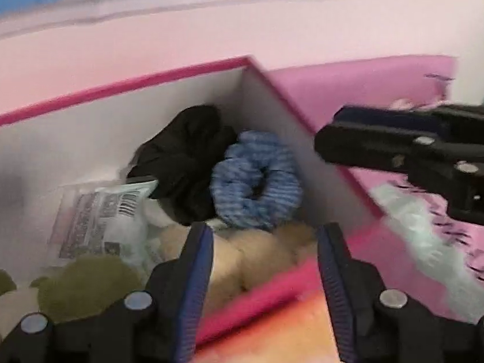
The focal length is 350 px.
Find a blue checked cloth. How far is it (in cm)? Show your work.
Position in the image: (254, 166)
Edges: (212, 178), (299, 182)
Size in pixels = sqrt((299 - 212)^2 + (182 - 178)^2) = 87 px
Real size ≈ 6.3 cm
Distance = focal length * real size / size in pixels = 350 * 6.3 / 87 = 25.3 cm
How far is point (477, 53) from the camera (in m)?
0.580
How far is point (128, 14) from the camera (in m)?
0.235
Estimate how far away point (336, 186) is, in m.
0.232
